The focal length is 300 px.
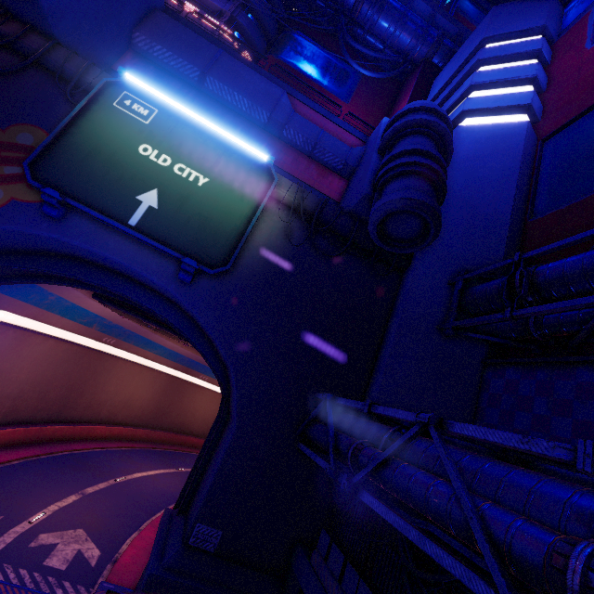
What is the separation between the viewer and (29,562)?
12586mm

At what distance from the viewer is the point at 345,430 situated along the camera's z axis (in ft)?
34.0

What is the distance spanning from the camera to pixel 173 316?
1355cm

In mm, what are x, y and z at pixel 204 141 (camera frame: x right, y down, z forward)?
(-3872, -6518, 12453)

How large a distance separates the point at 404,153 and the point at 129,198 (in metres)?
10.9

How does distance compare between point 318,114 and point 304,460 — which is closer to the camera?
point 304,460

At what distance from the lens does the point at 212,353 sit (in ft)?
44.9

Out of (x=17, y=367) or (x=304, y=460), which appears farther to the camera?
(x=17, y=367)

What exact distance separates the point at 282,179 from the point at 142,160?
5.68 meters

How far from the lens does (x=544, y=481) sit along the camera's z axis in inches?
187

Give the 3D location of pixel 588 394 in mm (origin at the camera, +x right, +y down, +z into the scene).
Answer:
(7659, 2569, 7793)

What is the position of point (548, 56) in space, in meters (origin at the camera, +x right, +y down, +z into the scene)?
(15.05, -14.38, 17.73)

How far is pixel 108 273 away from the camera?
13156 millimetres

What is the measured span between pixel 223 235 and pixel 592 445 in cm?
1127

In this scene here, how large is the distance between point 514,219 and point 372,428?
11486 millimetres

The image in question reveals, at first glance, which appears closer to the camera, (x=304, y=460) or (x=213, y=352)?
(x=304, y=460)

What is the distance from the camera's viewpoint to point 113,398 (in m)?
29.8

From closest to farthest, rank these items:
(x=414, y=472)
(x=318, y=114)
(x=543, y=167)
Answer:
(x=414, y=472) < (x=543, y=167) < (x=318, y=114)

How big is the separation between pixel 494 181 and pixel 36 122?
19894 mm

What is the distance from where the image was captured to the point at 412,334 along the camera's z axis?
12.6m

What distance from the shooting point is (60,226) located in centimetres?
1071

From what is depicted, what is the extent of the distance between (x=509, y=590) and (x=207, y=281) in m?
11.1

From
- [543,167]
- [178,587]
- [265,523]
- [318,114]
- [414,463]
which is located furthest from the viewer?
[318,114]
